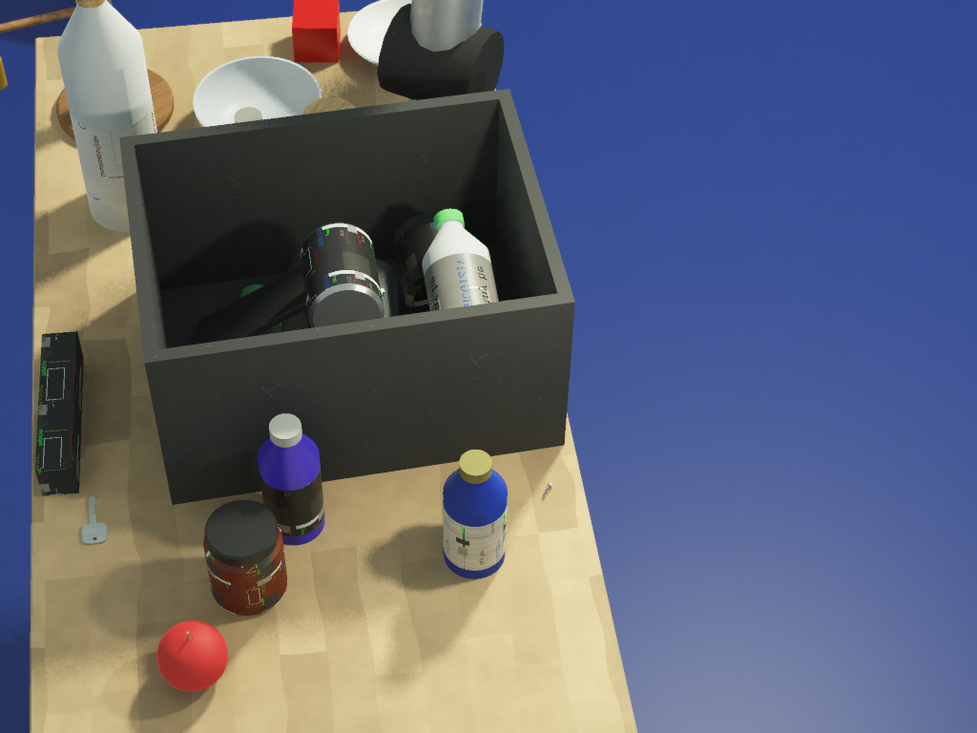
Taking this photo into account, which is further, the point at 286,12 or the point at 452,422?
the point at 286,12

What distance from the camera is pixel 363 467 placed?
1896mm

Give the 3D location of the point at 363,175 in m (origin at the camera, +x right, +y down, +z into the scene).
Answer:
(-0.132, -0.201, 1.987)

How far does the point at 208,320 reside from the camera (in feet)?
6.56

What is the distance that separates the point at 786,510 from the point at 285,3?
152.4cm

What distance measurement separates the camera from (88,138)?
79.35 inches

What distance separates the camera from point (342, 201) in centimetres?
201.1

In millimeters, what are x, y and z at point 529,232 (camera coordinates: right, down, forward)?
(40, -133, 1881)

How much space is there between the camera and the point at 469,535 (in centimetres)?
177.3

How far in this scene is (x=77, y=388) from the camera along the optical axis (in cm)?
193.4

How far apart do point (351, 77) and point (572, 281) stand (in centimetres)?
111.5

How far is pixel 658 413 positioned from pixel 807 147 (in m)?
0.72

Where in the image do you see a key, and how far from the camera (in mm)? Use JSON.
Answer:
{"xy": [93, 528], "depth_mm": 1857}

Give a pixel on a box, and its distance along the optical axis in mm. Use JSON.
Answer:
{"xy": [59, 414], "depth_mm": 1894}

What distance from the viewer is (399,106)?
1934 mm

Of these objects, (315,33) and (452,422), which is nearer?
(452,422)

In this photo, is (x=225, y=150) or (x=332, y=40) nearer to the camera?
(x=225, y=150)

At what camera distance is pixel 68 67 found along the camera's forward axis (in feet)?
6.38

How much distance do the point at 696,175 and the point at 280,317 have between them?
172.2 centimetres
